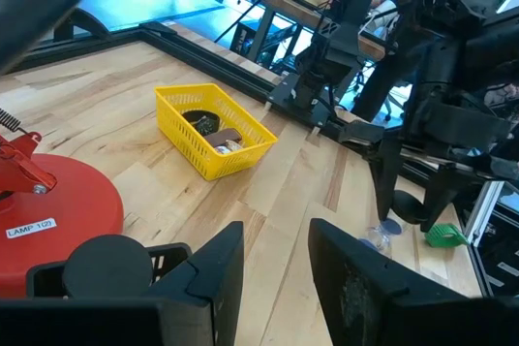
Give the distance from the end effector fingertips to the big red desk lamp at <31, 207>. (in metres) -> Approx. 0.250 m
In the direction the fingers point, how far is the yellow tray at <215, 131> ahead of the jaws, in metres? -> Approx. 0.376 m
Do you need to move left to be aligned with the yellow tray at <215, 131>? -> Yes
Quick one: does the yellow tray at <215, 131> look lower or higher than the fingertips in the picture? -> Higher
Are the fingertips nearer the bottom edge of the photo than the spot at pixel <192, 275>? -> No
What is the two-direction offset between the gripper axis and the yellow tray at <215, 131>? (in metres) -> 0.066 m left, 0.042 m down
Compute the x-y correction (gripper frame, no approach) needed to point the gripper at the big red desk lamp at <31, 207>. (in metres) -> 0.197 m left, 0.059 m down
